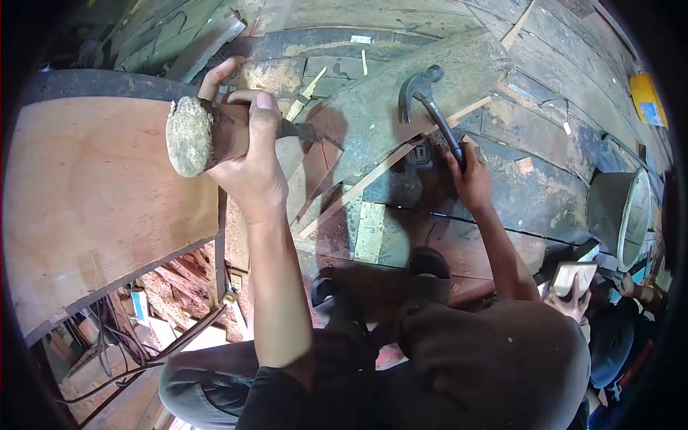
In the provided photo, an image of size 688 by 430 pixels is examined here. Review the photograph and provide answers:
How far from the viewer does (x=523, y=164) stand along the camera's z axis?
1.205ft

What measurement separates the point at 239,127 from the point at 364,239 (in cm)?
40.6

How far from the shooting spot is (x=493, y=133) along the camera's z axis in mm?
376

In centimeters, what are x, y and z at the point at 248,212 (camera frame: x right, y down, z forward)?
(-8.2, -0.6, 18.5)

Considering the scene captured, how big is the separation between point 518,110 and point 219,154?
57.9 cm

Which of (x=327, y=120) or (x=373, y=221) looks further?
(x=373, y=221)

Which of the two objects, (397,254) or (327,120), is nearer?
(327,120)

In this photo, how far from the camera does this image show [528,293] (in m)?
0.247

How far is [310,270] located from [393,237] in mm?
223

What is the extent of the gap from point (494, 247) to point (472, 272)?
19.1 centimetres

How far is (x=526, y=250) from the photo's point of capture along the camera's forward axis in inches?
16.61

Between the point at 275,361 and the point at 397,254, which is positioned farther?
the point at 397,254

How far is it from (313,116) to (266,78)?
0.725ft

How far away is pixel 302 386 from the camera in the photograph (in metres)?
0.228

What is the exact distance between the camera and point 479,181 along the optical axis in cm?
32.9

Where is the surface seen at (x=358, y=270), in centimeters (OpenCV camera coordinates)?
(4.1, 12.1, 52.0)

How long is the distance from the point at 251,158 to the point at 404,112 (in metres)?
0.251

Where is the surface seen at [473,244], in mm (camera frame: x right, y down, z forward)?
(315, 58, 457)

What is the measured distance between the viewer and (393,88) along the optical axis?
327 millimetres

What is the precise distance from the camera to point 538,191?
14.82 inches

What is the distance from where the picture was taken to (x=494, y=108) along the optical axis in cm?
35.5
